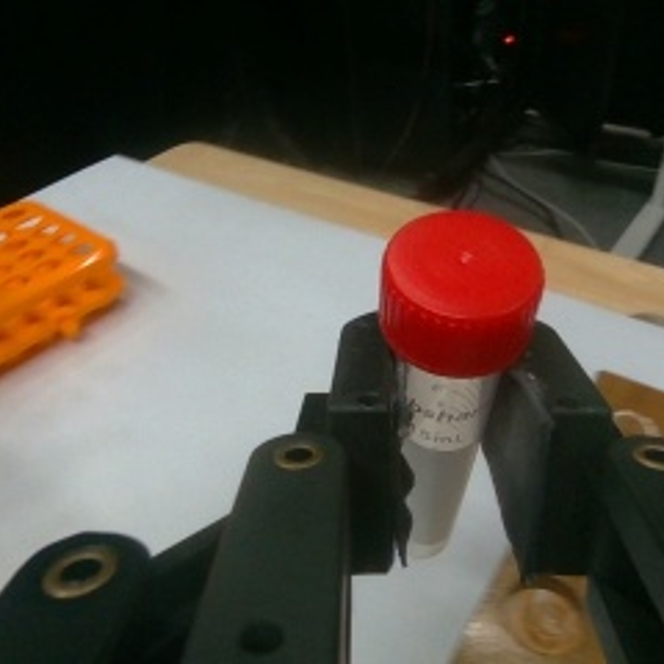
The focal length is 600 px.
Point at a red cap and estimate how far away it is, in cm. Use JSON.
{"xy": [463, 269], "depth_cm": 7.8}
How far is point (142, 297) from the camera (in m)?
0.436
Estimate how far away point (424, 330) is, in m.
0.076
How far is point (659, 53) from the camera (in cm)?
175.1
